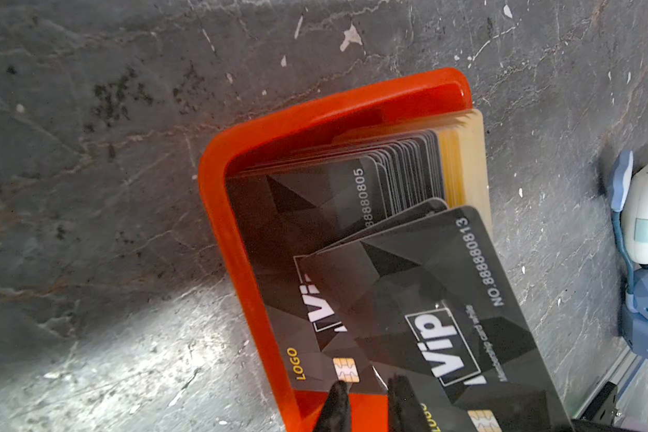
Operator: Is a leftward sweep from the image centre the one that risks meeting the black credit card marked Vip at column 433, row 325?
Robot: no
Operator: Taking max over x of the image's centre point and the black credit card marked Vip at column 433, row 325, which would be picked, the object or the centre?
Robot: the object
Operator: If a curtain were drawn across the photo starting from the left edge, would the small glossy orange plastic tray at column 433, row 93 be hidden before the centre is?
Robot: no
